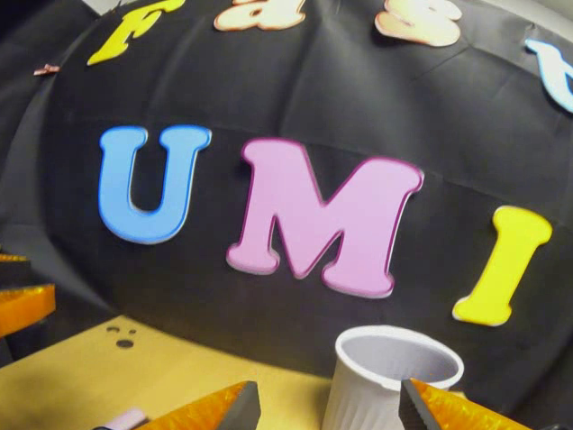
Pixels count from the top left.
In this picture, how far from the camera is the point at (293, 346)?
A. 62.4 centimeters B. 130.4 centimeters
A.
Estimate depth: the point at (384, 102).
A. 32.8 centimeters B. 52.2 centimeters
B.
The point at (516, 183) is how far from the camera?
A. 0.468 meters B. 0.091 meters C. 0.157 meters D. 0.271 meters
A.
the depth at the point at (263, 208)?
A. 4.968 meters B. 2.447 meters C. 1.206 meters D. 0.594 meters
D.
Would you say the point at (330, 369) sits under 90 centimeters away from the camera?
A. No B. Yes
B.
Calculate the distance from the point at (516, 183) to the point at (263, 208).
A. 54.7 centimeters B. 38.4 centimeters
A.
